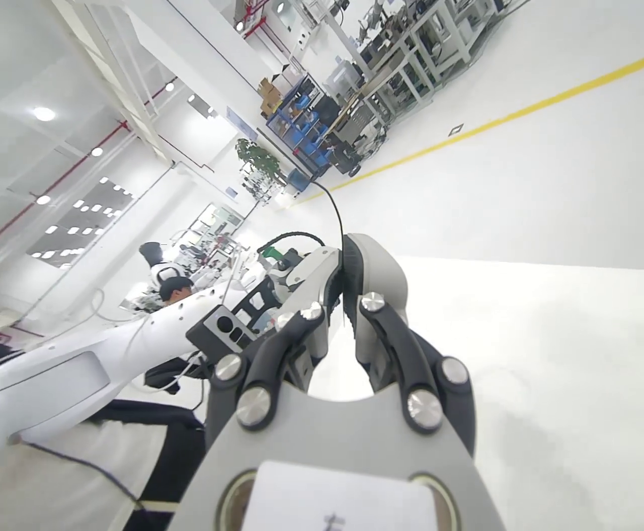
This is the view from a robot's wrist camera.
The depth at point x=310, y=109 is 17.6 ft.
The camera's distance to point x=95, y=16 comes out to 13.3 ft.
In this image, the depth of point x=512, y=51 is roughly 7.7 ft.
Of the two, point x=428, y=119 and point x=103, y=239, the one nearest the camera is point x=428, y=119.
Looking at point x=574, y=29 and point x=548, y=469, what sits nearer the lens is point x=548, y=469.
